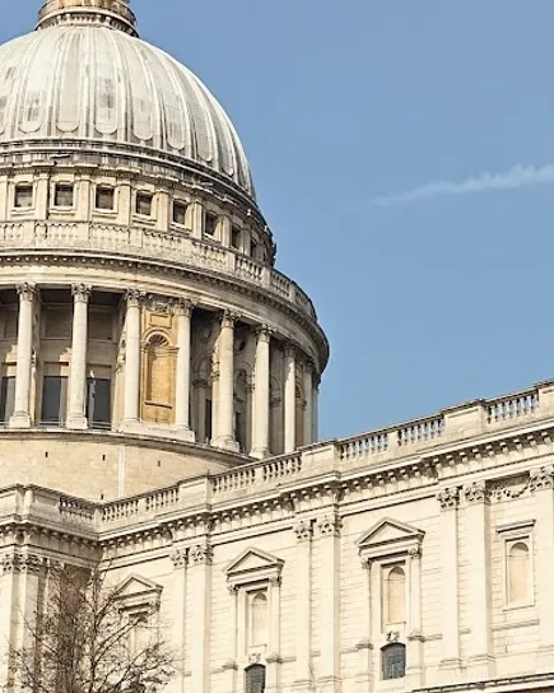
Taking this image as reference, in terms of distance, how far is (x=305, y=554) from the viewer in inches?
2192

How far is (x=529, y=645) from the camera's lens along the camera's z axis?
49.0 meters

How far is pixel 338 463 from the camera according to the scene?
5608 cm

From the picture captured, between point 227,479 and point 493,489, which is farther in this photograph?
point 227,479

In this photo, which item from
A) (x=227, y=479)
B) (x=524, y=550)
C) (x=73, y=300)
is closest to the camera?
(x=524, y=550)

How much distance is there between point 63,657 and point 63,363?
31.8m

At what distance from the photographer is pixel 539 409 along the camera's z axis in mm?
50851

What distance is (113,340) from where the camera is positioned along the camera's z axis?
255ft

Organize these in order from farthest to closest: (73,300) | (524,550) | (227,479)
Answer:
(73,300) → (227,479) → (524,550)

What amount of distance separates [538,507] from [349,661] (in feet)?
27.5

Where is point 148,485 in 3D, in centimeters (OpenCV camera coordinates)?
(-550, 594, 7259)

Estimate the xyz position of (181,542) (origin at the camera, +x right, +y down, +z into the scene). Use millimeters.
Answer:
(-3393, 6942, 60323)

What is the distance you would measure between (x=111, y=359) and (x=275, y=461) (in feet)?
66.5

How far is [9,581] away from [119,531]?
4525mm

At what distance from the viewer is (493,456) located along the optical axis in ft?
169

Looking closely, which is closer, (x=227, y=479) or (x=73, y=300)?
(x=227, y=479)

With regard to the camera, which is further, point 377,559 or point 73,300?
point 73,300

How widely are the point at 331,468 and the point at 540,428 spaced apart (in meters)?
8.72

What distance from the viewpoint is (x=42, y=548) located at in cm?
6221

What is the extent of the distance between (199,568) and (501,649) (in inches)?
520

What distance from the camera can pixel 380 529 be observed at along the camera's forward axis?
2118 inches

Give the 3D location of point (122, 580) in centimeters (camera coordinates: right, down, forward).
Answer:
(-568, 859, 6227)

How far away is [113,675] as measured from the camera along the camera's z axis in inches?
2221
